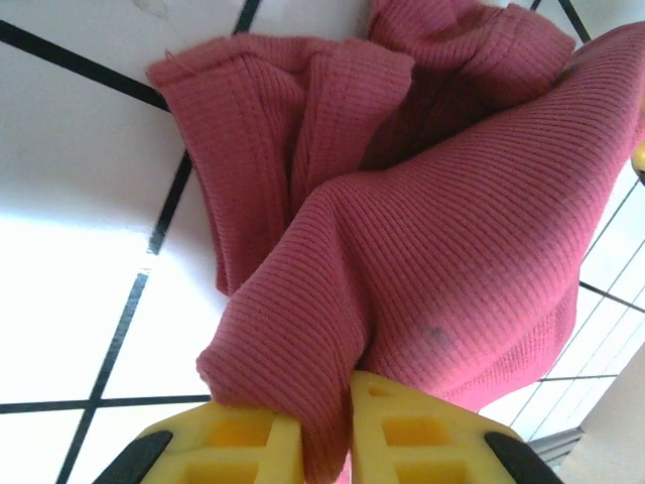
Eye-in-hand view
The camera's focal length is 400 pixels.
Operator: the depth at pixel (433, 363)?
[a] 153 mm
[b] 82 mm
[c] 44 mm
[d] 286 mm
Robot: [b] 82 mm
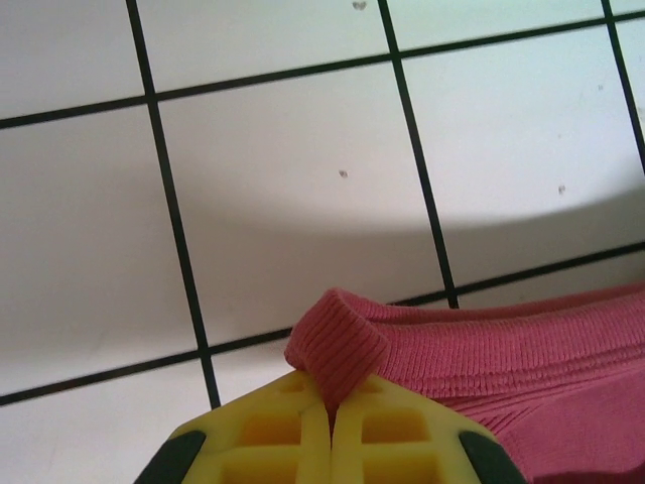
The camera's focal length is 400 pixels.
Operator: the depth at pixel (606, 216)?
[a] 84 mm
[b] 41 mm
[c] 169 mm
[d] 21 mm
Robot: [c] 169 mm
